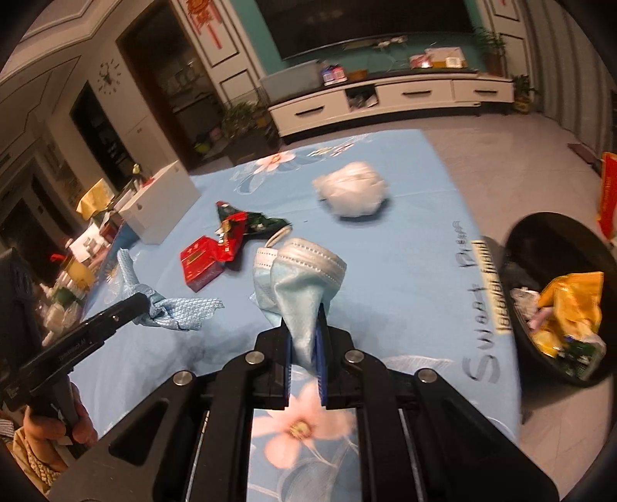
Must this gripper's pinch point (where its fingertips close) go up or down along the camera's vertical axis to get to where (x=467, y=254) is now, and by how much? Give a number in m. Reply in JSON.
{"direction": "up", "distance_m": 0.033}

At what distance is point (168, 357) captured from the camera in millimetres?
249

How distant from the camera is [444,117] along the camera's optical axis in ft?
4.55

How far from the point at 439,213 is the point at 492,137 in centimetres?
147.0

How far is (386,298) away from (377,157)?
286mm

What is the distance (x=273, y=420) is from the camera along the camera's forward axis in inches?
6.46

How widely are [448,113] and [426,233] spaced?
183.4cm

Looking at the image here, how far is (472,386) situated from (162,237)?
23.47 inches

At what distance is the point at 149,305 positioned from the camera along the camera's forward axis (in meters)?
0.18

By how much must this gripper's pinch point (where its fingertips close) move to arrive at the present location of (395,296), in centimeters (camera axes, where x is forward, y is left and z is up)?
(8.2, -8.3, -0.7)

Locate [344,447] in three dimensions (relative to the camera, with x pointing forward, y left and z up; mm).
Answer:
(133, -29, -149)

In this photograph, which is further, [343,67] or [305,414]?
[343,67]

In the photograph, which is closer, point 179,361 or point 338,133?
point 179,361

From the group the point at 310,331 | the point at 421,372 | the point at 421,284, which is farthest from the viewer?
the point at 421,284

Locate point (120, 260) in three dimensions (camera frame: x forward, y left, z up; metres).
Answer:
(0.199, 0.201, -0.010)

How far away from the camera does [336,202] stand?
282mm

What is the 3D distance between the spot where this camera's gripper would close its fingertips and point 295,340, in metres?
0.03

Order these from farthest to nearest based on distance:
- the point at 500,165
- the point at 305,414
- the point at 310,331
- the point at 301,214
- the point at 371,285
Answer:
the point at 500,165
the point at 301,214
the point at 371,285
the point at 305,414
the point at 310,331

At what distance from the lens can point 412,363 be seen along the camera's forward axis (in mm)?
162

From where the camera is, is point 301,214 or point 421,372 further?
point 301,214

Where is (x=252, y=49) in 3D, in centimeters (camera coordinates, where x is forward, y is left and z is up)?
(145.7, 46.1, 173.2)

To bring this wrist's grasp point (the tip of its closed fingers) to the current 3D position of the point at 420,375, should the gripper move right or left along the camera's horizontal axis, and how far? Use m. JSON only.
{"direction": "right", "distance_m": 0.037}

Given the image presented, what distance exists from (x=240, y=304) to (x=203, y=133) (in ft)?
11.95

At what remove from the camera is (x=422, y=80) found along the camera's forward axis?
123.2 cm

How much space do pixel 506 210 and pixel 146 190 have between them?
1.19 meters

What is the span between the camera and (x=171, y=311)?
0.589 ft

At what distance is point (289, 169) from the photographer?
480mm
